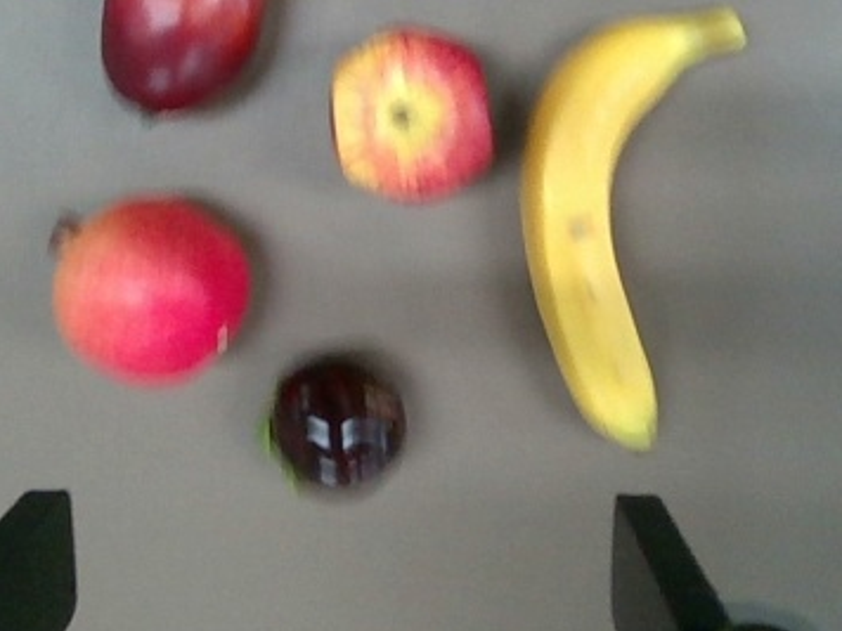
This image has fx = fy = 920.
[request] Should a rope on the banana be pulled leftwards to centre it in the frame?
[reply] yes
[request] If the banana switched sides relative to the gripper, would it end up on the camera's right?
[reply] no
